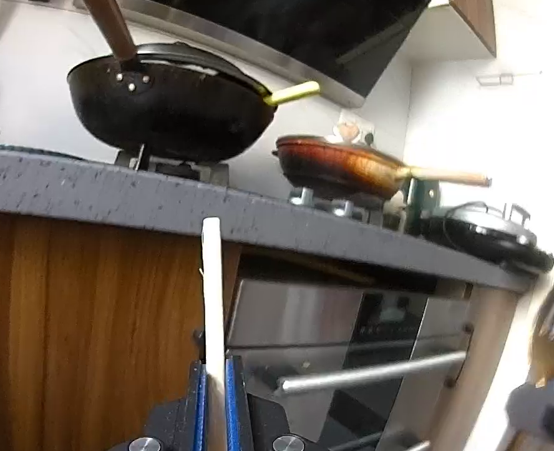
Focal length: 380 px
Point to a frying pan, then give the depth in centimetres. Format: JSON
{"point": [342, 172], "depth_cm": 78.7}
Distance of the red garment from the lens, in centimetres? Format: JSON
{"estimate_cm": null}
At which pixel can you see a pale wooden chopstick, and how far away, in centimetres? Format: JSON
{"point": [212, 302], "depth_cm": 13.5}
